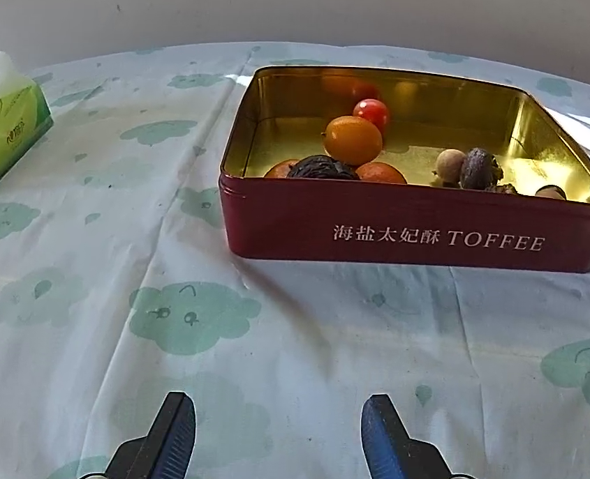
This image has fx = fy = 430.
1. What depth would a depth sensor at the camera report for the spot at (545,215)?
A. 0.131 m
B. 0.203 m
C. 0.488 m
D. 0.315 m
B. 0.203 m
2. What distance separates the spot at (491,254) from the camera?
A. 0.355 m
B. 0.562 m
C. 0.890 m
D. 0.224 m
D. 0.224 m
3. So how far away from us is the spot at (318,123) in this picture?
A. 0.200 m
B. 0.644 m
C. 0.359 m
C. 0.359 m
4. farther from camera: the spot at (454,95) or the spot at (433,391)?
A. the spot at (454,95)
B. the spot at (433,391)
A. the spot at (454,95)
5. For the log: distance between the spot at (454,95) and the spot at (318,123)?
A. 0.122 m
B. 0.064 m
A. 0.122 m
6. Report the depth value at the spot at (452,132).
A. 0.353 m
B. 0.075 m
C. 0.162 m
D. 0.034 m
A. 0.353 m
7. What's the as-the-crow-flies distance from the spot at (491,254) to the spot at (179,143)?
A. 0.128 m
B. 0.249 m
B. 0.249 m
